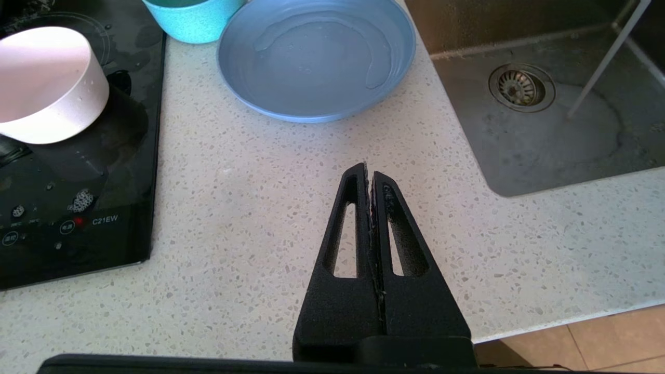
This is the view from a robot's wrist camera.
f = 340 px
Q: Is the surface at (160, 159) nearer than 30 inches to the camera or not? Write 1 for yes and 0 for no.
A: 1
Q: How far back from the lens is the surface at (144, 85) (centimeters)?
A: about 37.0 centimeters
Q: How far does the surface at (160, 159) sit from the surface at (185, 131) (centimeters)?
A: about 3.8 centimeters
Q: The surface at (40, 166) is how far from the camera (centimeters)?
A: about 32.8 centimeters
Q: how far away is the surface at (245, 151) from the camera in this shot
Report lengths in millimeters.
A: about 322 millimeters
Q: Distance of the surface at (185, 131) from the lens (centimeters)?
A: about 33.9 centimeters
